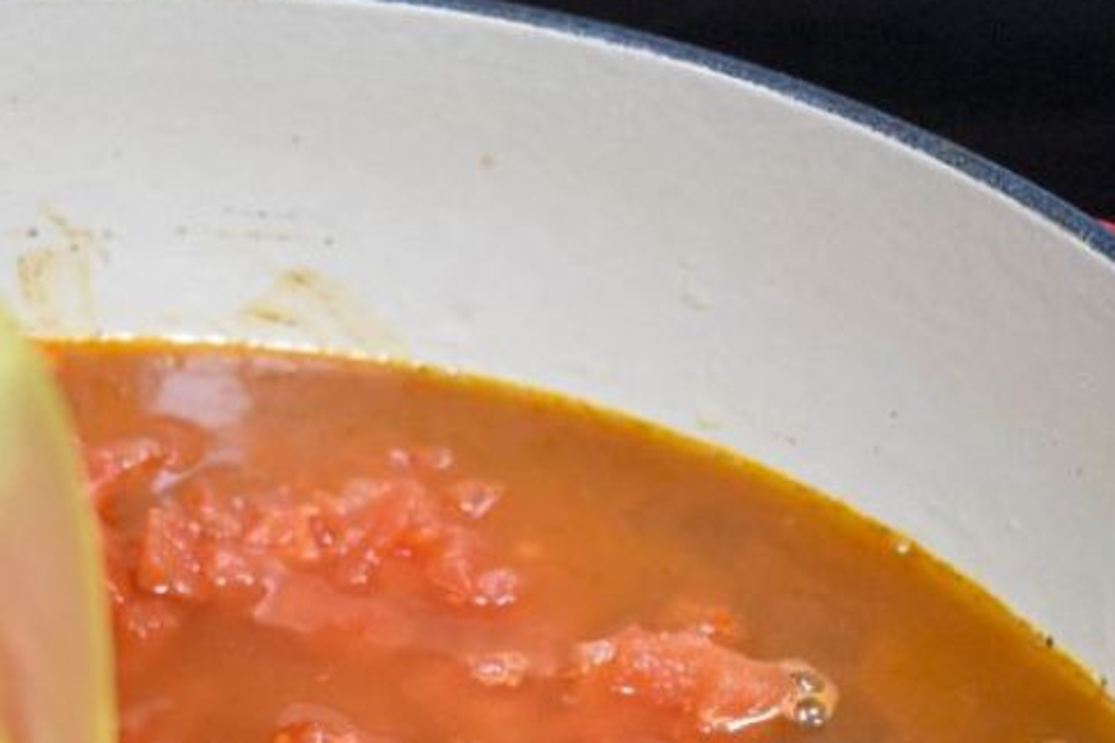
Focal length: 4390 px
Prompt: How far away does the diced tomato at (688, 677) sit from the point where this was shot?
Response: Looks like 510 mm.

